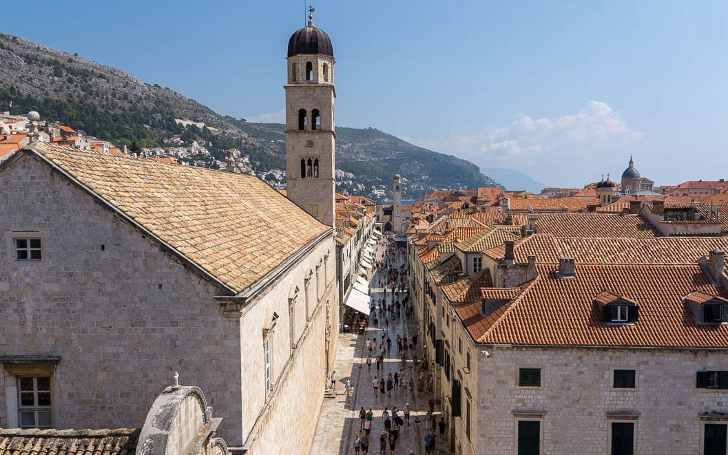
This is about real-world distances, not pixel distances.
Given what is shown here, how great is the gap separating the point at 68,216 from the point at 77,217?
0.62ft

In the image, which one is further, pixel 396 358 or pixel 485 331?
pixel 396 358

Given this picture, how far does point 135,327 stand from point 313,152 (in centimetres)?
2848

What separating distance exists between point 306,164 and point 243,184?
11745 millimetres

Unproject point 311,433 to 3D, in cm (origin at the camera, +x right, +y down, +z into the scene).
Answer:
(-241, 948, 2732)

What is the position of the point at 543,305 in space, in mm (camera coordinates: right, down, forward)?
(6659, 2883, 21935)

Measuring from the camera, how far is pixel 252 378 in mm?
14352

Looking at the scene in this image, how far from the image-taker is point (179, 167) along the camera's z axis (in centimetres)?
2197

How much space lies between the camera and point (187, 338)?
13.4m

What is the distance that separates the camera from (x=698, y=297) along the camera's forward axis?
2119 cm

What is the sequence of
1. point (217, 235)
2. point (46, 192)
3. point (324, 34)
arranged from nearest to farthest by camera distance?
1. point (46, 192)
2. point (217, 235)
3. point (324, 34)

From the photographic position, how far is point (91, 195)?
1325 centimetres

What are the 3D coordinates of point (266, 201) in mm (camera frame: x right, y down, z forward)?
(-4974, -1337, 30683)

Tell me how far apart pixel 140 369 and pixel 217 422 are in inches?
134

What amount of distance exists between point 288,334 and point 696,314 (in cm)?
1432

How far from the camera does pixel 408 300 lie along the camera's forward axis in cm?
6443

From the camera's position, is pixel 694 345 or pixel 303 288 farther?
pixel 303 288

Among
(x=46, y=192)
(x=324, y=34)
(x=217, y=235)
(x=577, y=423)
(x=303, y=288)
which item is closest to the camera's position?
(x=46, y=192)

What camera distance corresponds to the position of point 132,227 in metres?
13.4

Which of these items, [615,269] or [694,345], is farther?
[615,269]

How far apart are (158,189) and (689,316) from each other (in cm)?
1839

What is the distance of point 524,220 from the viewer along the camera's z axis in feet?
200

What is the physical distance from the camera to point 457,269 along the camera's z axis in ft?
118
